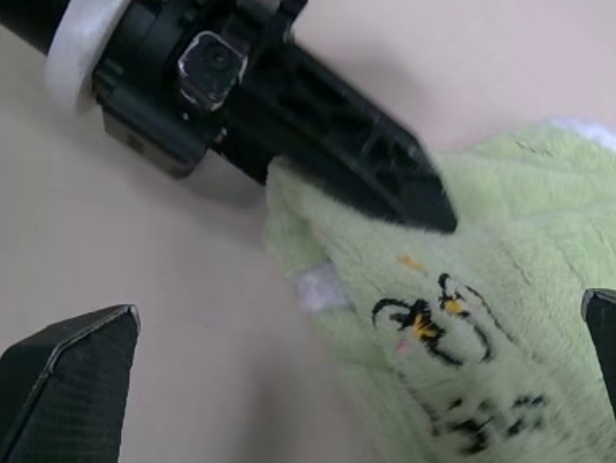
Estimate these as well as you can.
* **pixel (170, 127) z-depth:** 6.8 inches
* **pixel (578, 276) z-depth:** 6.4 inches
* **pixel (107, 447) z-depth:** 3.3 inches
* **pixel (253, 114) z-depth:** 7.0 inches
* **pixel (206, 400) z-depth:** 6.2 inches
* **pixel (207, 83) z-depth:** 6.5 inches
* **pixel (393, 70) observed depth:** 10.6 inches
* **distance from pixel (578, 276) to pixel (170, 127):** 4.5 inches
